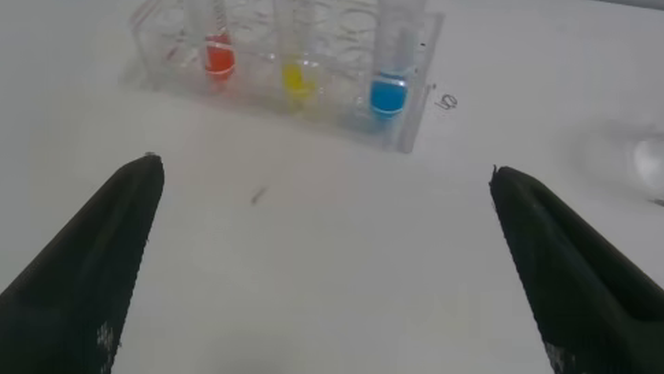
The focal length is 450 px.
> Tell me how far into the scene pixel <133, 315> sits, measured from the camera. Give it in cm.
28.4 cm
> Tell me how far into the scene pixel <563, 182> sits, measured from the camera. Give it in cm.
35.1 cm
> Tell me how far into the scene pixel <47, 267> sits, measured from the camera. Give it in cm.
7.6 cm
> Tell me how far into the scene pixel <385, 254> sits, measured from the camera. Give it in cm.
31.3 cm
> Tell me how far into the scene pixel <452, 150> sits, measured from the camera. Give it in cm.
36.7 cm
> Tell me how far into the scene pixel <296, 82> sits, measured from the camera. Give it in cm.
35.2 cm
